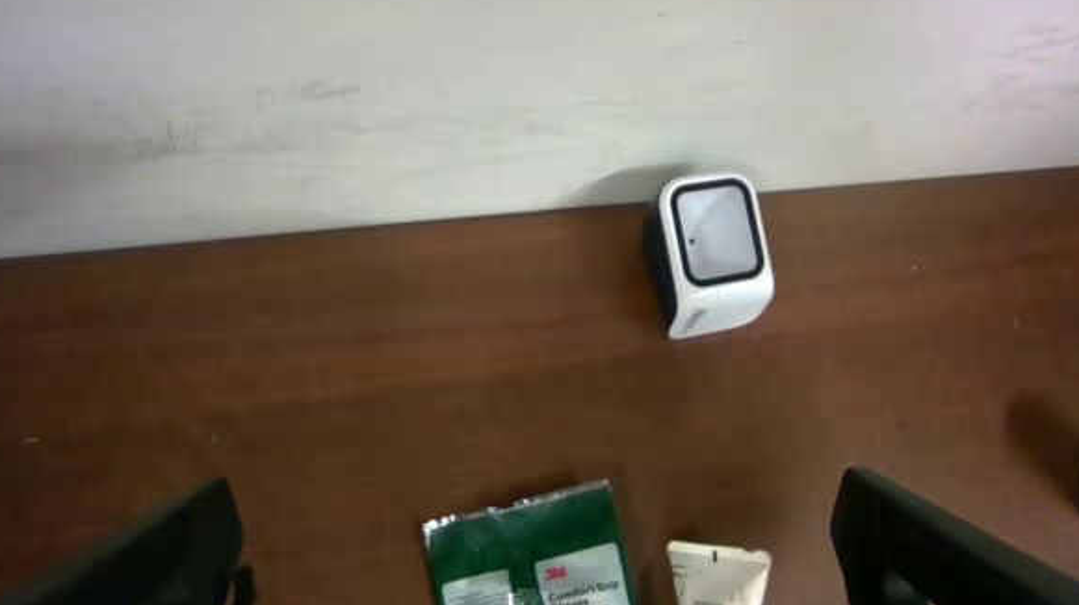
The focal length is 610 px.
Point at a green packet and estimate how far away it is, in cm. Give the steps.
Pixel: (528, 559)
Edge pixels: (433, 591), (624, 551)
Span in pixels = √((624 − 433)² + (591 − 551)²) = 195 px
Physical span ≈ 14.1 cm
Distance from the camera = focal length × physical span / span in pixels = 610 × 14.1 / 195 = 44.1 cm
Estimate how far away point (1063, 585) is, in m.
0.060
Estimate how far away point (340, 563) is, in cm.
43.6
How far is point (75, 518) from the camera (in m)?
0.426
